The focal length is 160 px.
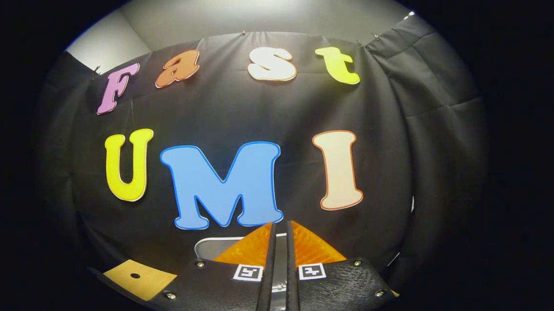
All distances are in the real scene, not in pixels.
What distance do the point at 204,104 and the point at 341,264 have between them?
544 mm

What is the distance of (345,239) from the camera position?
44.1cm

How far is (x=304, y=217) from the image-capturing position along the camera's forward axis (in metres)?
0.435

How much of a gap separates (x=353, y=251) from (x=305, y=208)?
0.313 m

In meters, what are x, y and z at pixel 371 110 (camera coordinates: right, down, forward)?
(0.374, -0.205, 0.519)

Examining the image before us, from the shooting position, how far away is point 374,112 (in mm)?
517

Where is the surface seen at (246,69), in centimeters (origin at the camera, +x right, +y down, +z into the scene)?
(-11.6, -36.0, 49.6)

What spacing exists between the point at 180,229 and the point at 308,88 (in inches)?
27.28

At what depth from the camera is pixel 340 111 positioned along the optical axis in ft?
1.657

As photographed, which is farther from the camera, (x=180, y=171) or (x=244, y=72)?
(x=244, y=72)

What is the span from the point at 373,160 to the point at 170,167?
2.226 ft

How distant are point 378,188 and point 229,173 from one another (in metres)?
0.511

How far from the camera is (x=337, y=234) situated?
1.444ft

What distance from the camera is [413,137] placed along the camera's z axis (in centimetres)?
46.2

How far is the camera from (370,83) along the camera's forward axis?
539 mm

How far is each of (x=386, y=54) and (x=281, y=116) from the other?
0.701 m

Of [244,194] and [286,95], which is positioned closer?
[244,194]

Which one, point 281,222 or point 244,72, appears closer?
point 281,222

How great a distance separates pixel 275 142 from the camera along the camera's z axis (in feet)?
1.502

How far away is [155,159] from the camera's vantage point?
0.396 meters

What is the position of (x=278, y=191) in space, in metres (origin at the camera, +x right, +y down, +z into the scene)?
(0.003, 0.116, 0.435)
